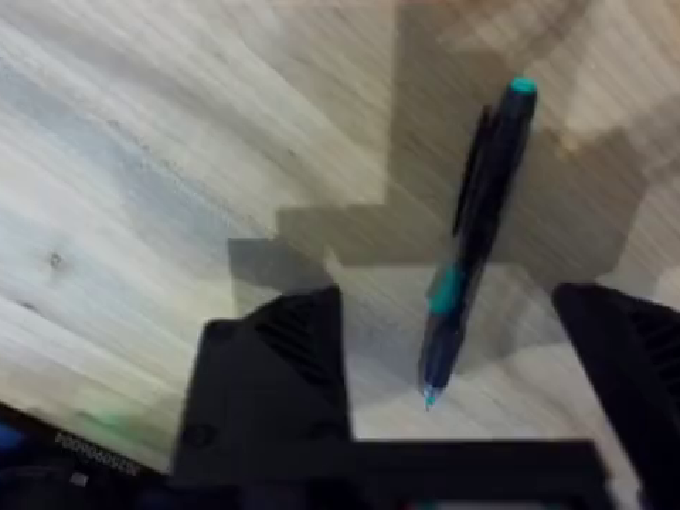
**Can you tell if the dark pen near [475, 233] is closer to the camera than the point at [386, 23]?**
No

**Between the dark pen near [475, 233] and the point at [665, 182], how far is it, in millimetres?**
70mm

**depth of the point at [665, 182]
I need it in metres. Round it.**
0.19m

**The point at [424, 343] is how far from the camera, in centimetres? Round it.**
22cm

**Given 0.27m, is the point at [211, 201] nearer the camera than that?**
Yes

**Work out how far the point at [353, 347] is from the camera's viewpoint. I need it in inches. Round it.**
9in

